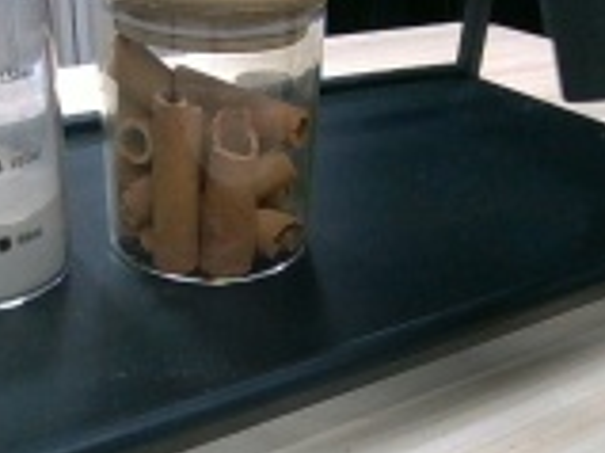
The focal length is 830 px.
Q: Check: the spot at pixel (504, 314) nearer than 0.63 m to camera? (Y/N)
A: Y
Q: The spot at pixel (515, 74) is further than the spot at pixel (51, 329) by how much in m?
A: approx. 0.341 m
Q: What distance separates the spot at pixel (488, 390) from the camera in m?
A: approx. 0.227 m
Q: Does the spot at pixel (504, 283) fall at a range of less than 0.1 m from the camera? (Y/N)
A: N
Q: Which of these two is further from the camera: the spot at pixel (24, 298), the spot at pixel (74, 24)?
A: the spot at pixel (74, 24)
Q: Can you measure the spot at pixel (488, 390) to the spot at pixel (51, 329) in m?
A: approx. 0.124 m
